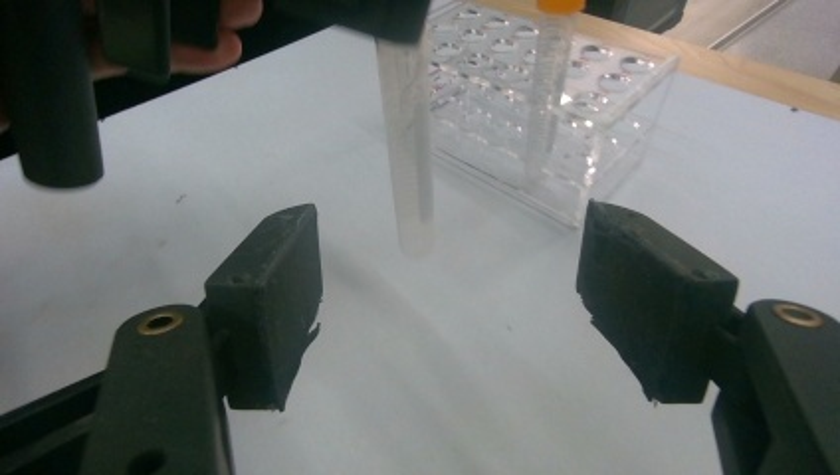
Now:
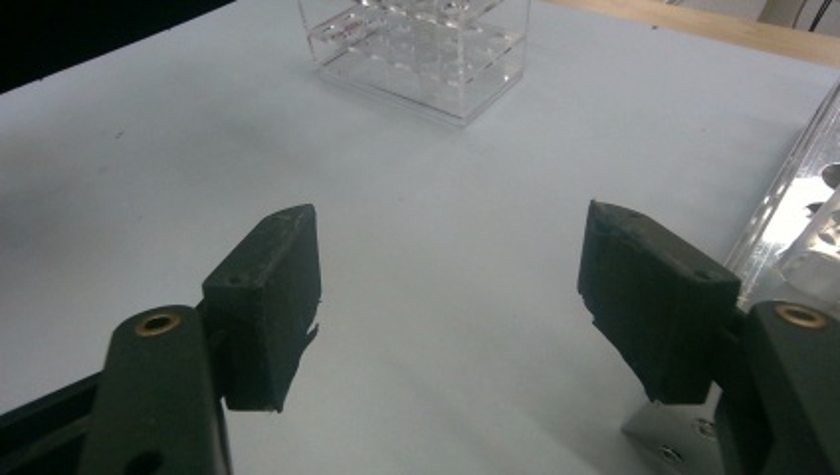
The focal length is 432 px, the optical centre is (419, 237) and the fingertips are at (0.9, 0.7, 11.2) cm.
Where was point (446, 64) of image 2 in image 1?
[567, 162]
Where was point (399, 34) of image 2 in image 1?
[513, 120]
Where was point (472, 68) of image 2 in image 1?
[599, 168]
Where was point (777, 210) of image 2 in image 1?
out of view
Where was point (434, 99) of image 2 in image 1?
[541, 191]
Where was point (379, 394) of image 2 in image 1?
out of view
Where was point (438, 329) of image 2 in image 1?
out of view
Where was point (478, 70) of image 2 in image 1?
[604, 169]
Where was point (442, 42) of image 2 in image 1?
[570, 140]
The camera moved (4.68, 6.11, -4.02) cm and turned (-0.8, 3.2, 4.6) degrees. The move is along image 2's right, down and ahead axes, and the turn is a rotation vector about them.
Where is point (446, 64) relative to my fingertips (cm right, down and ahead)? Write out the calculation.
In image 1: (567, 162)
Lens distortion: small
Corrected for the turn = (567, 162) rotated by (0.8, -3.2, -4.6) degrees = (534, 147)
Parallax in x = 534 - 446 = 88 px
Pixels from centre = 534 - 419 = 115 px
Depth = (focal length * move right - pixels from centre * move ahead) / parallax = (432 * 4.68 - 115 * (-4.02)) / 88 = (2021.76 - (-462.3)) / 88 = 2484.06 / 88 = 28.2 cm
Right of the camera = (x - centre x) * depth / focal length = (446 - 419) * 28.2 / 432 = 1.8 cm
Down from the camera = (y - centre y) * depth / focal length = (64 - 237) * 28.2 / 432 = -11.3 cm
From the fingertips = (right, down, depth) - fingertips = (1.8, -11.3, 28.2) - (0.9, 0.7, 11.2) = (0.9, -12.0, 17.0) cm
Would the fingertips close on that exact spot? no
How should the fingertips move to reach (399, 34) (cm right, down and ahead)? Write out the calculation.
In image 1: (513, 120)
Lens distortion: small
Corrected for the turn = (513, 120) rotated by (0.8, -3.2, -4.6) degrees = (479, 109)
Parallax in x = 479 - 399 = 80 px
Pixels from centre = 479 - 419 = 60 px
Depth = (focal length * move right - pixels from centre * move ahead) / parallax = (432 * 4.68 - 60 * (-4.02)) / 80 = (2021.76 - (-241.2)) / 80 = 2262.96 / 80 = 28.3 cm
Right of the camera = (x - centre x) * depth / focal length = (399 - 419) * 28.3 / 432 = -1.3 cm
Down from the camera = (y - centre y) * depth / focal length = (34 - 237) * 28.3 / 432 = -13.3 cm
From the fingertips = (right, down, depth) - fingertips = (-1.3, -13.3, 28.3) - (0.9, 0.7, 11.2) = (-2.2, -14.0, 17.1) cm
Would the fingertips close on that exact spot? no
